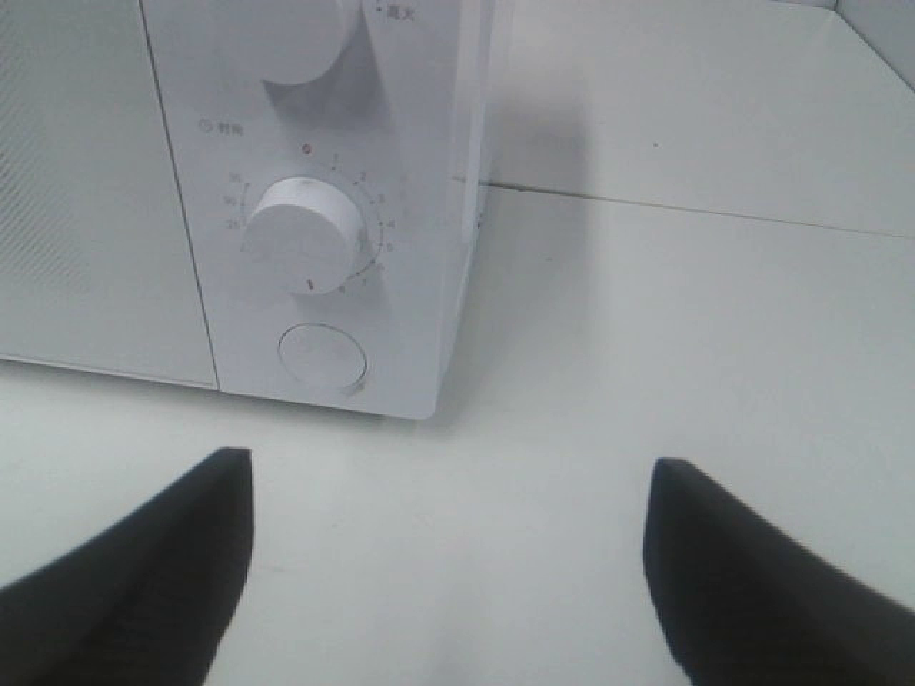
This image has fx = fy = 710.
Quick one: the round push button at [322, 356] relative to the gripper fingertips, in meters, axes x right, y down, z forward?
(-0.059, -0.023, 0.167)
